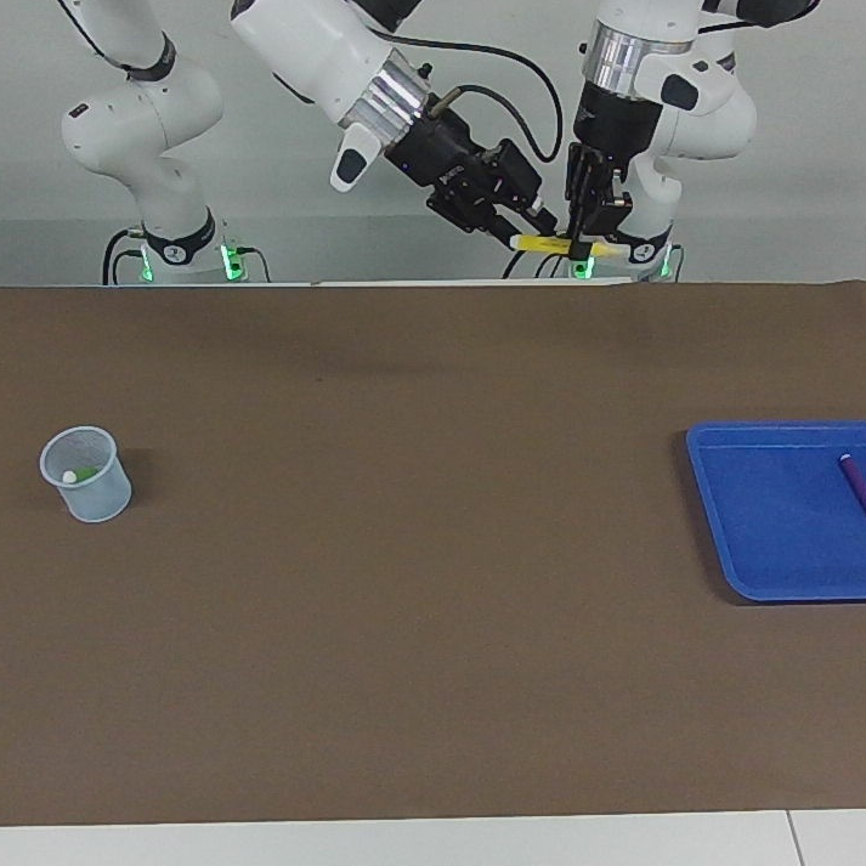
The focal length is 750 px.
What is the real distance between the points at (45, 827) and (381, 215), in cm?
152.2
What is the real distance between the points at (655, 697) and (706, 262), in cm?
154.2
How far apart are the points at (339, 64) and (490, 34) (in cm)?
104.7
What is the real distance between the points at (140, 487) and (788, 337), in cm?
100.8
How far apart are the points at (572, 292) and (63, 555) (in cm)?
86.3
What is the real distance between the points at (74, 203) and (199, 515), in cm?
121.1
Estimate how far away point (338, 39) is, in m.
0.637
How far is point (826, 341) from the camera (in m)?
1.185
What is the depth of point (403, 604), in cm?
92.1
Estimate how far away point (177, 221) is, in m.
1.241
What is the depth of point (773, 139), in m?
1.770
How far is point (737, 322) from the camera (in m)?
1.202
